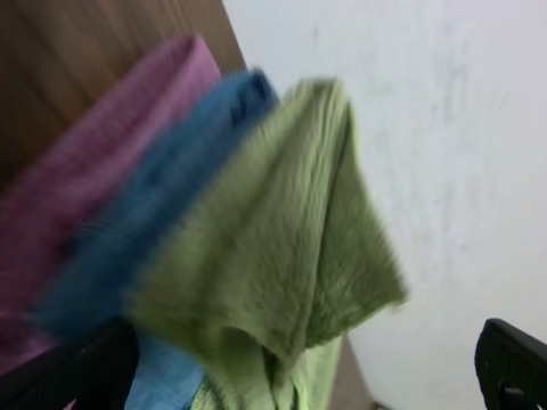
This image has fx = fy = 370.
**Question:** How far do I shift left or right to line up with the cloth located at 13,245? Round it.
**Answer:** Something like 10 centimeters to the left.

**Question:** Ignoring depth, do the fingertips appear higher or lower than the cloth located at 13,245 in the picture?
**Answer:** In the picture, the fingertips appear lower than the cloth located at 13,245.

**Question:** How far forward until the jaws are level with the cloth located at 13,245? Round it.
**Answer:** Looks like 3 centimeters.

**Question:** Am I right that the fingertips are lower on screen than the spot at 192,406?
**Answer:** No.

